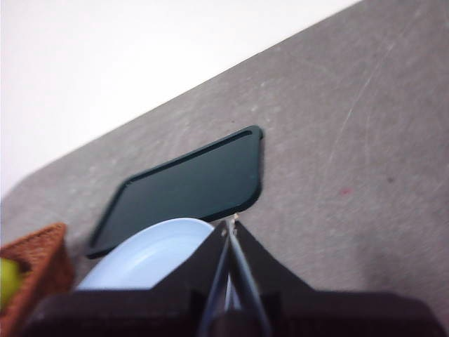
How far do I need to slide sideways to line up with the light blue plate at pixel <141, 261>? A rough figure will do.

9 cm left

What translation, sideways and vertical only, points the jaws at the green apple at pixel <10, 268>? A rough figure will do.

28 cm left / 20 cm down

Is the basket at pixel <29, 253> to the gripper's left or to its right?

left

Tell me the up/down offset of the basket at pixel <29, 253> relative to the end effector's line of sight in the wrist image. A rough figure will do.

19 cm down

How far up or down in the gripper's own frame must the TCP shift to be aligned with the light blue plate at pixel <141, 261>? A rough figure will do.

14 cm down

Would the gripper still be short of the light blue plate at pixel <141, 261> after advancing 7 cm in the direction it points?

yep

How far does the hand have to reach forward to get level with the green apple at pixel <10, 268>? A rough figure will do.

23 cm

